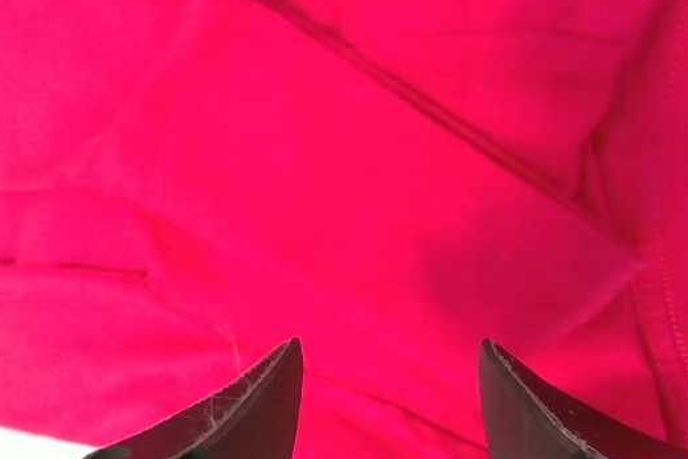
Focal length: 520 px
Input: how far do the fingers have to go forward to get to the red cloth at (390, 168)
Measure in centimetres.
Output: 6.0
